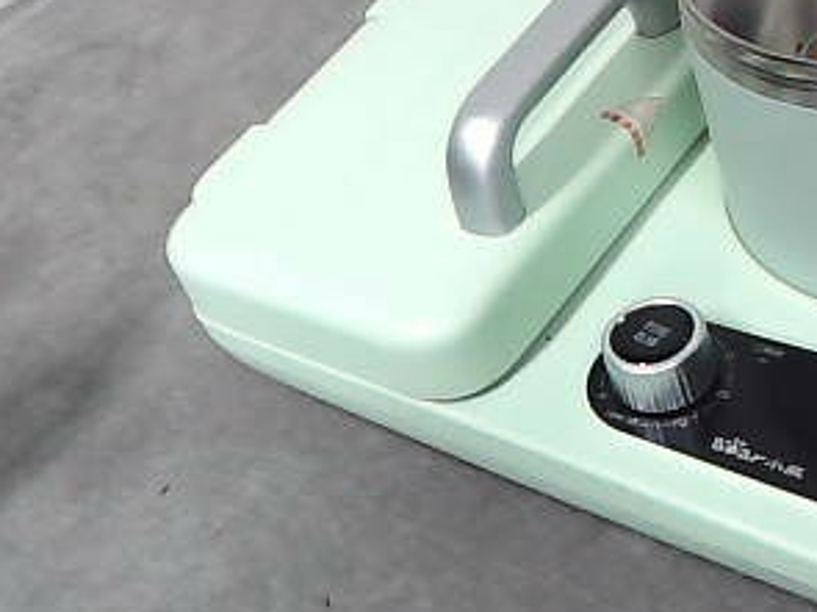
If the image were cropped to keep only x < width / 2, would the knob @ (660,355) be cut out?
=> yes
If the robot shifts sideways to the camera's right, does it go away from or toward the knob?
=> toward
